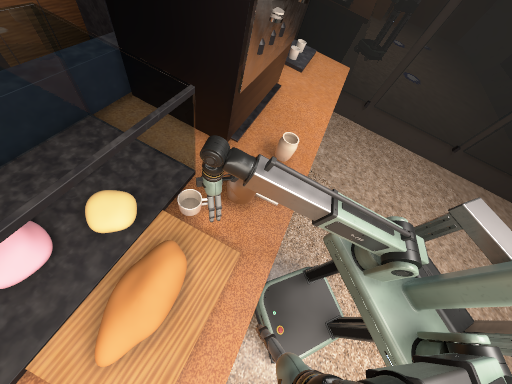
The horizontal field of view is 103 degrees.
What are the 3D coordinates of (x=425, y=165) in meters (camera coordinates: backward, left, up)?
(-3.108, -2.579, 0.403)

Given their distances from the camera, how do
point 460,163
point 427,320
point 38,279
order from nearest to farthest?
point 38,279 < point 427,320 < point 460,163

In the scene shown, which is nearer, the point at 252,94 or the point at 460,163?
the point at 252,94

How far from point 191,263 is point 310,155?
0.839 meters

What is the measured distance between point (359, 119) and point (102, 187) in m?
3.448

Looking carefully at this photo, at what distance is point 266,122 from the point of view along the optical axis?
1.221m

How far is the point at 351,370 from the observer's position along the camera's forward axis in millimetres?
1501

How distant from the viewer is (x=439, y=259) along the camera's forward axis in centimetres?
223.5

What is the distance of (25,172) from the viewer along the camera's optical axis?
717 millimetres

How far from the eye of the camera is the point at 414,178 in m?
2.875

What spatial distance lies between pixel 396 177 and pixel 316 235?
1654 mm

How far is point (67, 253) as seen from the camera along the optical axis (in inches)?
24.61

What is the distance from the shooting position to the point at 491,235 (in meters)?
0.575

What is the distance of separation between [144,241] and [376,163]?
119.03 inches

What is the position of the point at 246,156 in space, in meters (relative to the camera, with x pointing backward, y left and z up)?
(-0.500, 0.023, 0.087)

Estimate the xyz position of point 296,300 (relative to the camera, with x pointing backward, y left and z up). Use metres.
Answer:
(-1.411, -0.280, -0.749)

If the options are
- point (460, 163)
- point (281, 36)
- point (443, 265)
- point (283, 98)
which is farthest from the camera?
point (460, 163)

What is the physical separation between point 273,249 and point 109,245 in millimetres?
572

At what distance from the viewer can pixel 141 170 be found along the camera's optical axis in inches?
32.62

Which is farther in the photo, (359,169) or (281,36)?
(359,169)

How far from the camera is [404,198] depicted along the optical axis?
2609 mm

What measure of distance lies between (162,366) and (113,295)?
0.769 ft

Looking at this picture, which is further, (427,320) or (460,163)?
(460,163)
